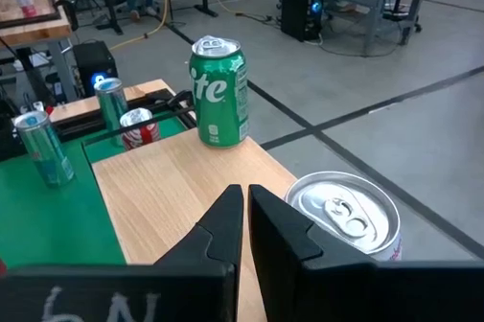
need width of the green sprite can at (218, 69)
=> 62 mm
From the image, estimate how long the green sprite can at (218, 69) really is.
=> 126 mm
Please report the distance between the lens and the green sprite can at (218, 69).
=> 331 mm
